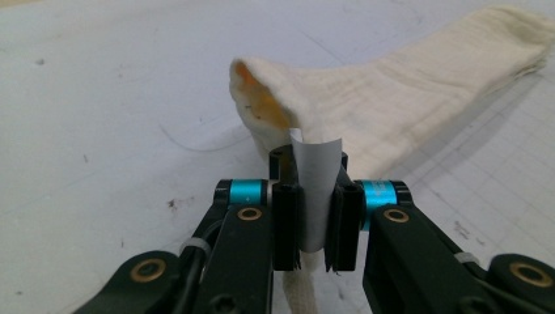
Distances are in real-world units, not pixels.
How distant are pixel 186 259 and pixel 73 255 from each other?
0.09 metres

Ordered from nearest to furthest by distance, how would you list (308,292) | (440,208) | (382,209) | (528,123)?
(382,209)
(308,292)
(440,208)
(528,123)

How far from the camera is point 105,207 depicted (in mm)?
138

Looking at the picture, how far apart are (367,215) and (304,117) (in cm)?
4.5

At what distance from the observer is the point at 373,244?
73mm

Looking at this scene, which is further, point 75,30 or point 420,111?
point 75,30

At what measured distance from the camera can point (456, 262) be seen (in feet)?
0.19

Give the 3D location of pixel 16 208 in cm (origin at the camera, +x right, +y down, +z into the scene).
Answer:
(-12.4, 2.4, 13.4)

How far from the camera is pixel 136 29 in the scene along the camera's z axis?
9.12 inches

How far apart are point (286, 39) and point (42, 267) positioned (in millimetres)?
217

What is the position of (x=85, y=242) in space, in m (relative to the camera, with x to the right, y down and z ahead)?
(-0.086, 0.038, 0.127)

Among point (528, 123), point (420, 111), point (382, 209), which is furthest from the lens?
point (528, 123)

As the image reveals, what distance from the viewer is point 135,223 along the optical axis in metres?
0.13

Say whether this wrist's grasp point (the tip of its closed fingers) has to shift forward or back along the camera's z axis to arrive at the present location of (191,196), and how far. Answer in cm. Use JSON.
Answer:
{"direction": "forward", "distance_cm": 3.1}

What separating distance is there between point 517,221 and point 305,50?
7.10 inches

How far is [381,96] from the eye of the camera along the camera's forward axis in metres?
0.19

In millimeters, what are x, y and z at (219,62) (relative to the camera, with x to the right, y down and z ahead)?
(-44, -72, 213)

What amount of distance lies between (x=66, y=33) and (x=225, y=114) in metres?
0.16

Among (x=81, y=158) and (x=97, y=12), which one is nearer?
(x=81, y=158)

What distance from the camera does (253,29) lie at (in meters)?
0.24

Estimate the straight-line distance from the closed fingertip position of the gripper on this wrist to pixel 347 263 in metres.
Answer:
0.04

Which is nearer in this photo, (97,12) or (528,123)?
(528,123)

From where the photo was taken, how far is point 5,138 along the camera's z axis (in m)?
0.16

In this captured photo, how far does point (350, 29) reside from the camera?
0.26 m

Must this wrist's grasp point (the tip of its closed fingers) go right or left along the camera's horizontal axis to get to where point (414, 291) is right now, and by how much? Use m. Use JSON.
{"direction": "right", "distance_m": 0.017}

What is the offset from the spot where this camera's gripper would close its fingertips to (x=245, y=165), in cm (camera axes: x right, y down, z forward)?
(-2.8, -0.3, 4.5)

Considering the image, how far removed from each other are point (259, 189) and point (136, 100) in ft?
0.45
